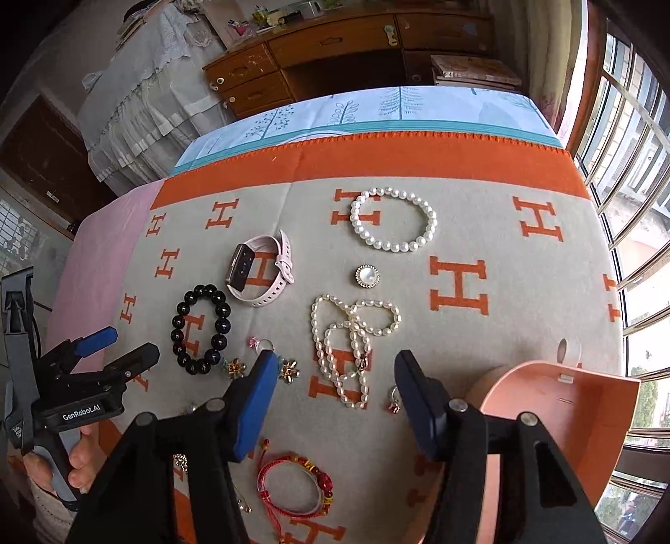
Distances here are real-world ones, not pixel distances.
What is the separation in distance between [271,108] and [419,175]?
1087 millimetres

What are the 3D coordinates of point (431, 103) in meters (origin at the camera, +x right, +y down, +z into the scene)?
(0.131, -0.251, 0.264)

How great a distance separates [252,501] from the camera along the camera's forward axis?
15.9cm

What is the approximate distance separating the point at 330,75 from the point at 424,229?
103.4 cm

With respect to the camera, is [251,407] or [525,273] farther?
[525,273]

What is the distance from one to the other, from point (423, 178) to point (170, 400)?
1.152 ft

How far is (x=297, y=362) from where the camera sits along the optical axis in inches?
7.66

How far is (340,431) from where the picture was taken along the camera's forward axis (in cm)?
16.6

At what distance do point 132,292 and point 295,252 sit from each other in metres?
0.291

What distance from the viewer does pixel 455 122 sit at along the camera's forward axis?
240 mm

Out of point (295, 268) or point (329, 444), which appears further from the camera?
point (295, 268)

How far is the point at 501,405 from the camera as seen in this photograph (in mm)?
133

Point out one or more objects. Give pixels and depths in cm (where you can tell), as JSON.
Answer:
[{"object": "red cord bracelet", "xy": [297, 486]}, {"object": "round brooch", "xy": [367, 276], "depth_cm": 19.9}, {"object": "wooden desk", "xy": [335, 55]}, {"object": "pink watch", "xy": [260, 270], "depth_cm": 23.8}, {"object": "tangled pearl necklace", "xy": [348, 347]}, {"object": "black bead bracelet", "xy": [201, 331]}]

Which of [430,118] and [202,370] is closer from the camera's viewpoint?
[202,370]

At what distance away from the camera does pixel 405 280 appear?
0.632 feet

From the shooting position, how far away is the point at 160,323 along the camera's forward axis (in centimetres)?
26.1

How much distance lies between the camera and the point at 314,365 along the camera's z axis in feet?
0.625

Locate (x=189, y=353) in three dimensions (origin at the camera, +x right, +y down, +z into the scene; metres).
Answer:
(-0.154, 0.069, 0.231)
